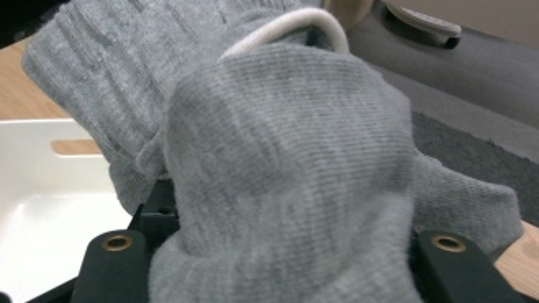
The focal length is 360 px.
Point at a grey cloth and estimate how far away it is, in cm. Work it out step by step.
Position in the image: (272, 125)
Endpoints: (150, 297), (360, 60)
Size in pixels = sqrt((360 - 150)**2 + (297 - 60)**2) = 317 px
Physical size ~ 6.4 cm
Depth = focal length * physical size / size in pixels = 360 * 6.4 / 317 = 7.3 cm
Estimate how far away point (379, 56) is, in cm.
161.5
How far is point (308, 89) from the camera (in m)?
0.073
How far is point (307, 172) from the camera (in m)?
0.063
